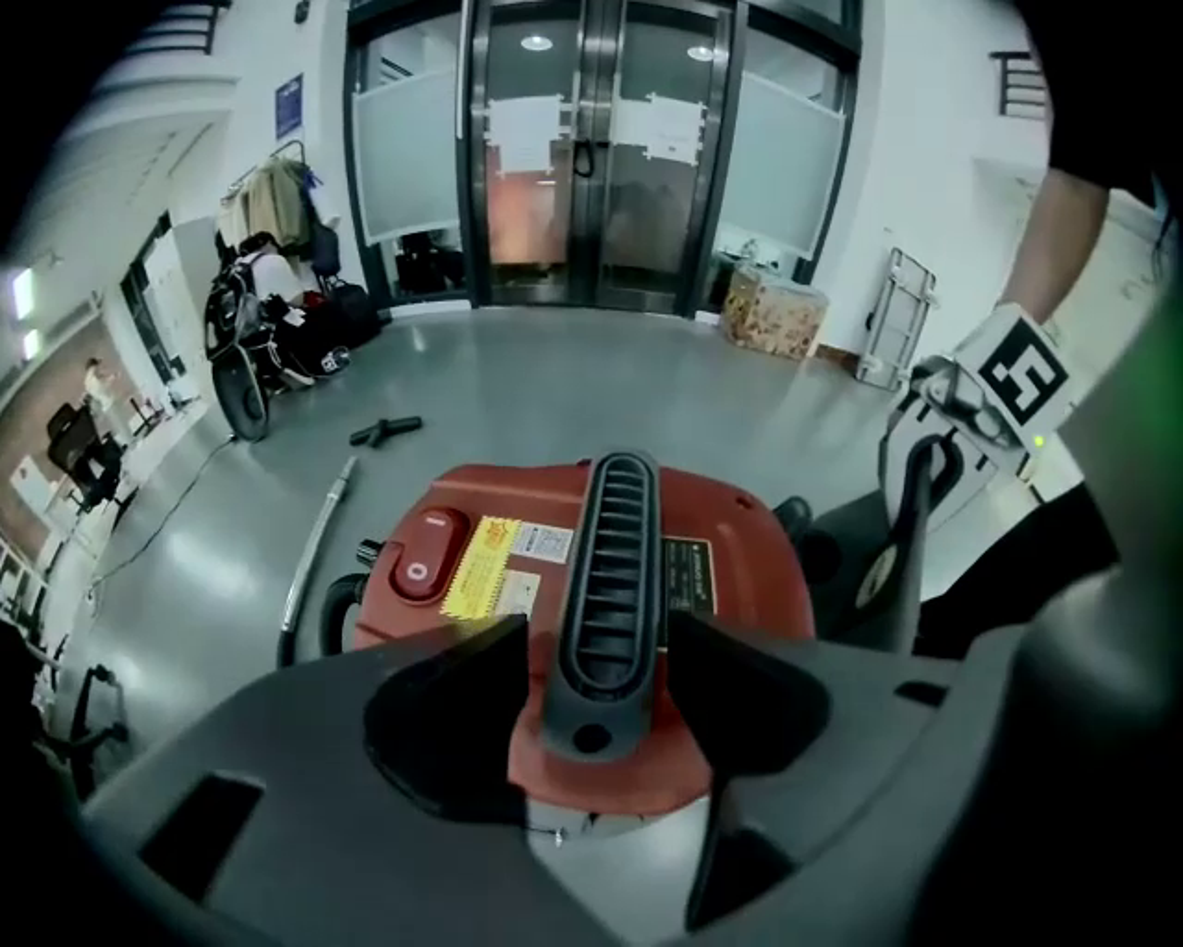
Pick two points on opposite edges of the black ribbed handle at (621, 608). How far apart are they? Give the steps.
Actual size ≈ 3.2 cm
Endpoints: (564, 601), (660, 613)
Size in the image = √((660 − 564)² + (613 − 601)²) = 97 px
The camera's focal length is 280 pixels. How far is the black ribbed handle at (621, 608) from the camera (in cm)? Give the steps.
Distance = focal length × actual size / size in the image = 280 × 3.2 / 97 = 9.2 cm
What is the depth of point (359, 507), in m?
0.631
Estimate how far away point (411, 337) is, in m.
1.477
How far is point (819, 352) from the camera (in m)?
1.753
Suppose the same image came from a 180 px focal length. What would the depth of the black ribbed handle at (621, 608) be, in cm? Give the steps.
Distance = focal length × actual size / size in the image = 180 × 3.2 / 97 = 5.9 cm
